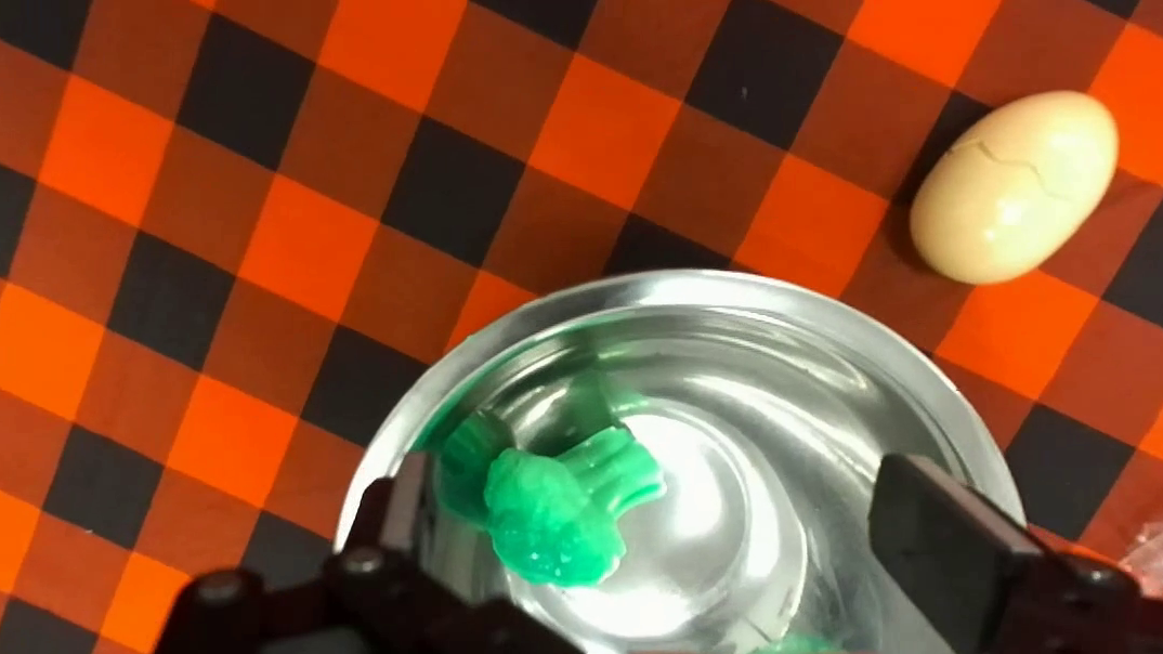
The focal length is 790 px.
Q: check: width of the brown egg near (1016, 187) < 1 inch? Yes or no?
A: no
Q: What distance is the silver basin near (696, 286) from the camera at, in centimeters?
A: 21.0 centimeters
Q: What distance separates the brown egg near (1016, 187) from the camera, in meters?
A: 0.239 meters
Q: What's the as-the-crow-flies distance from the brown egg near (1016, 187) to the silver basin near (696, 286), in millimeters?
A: 112 millimeters
